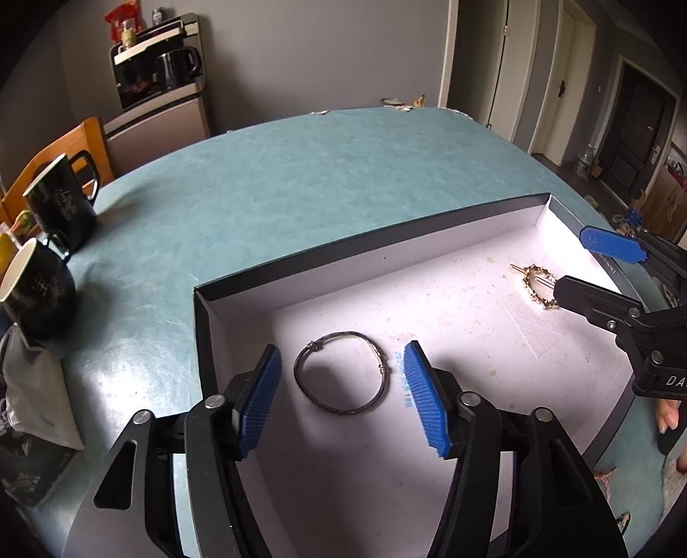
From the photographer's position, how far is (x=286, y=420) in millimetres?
118

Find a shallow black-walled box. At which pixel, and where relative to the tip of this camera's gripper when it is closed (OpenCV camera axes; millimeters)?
[369, 249], offset (15, -54, 20)

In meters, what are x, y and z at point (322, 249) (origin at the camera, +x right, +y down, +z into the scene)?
(-0.011, -0.018, 0.136)

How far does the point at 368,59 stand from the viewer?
3.201 ft

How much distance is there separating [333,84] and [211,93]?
1.952ft

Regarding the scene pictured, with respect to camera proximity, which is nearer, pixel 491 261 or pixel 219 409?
pixel 219 409

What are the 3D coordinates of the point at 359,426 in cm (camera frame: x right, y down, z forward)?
(0.8, 7.0, 11.6)

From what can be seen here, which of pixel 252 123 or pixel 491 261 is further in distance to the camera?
pixel 252 123

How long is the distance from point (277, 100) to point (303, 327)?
1.29 m

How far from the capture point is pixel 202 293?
0.401 feet

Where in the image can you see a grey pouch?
(34, 386)

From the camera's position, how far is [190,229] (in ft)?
0.69

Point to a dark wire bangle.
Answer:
(342, 372)

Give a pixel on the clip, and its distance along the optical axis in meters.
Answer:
[537,289], 0.163 meters

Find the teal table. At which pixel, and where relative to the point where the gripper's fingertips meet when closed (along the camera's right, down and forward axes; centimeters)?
[301,180], offset (-4.2, -13.9, 12.0)

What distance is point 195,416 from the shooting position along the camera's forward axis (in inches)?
2.61

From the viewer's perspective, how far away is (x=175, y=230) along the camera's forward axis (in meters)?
0.21

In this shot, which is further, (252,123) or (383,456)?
(252,123)

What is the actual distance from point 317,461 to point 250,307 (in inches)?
3.58

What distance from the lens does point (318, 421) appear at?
11.8 cm

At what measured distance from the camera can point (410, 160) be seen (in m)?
0.28

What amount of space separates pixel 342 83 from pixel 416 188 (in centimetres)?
122.1
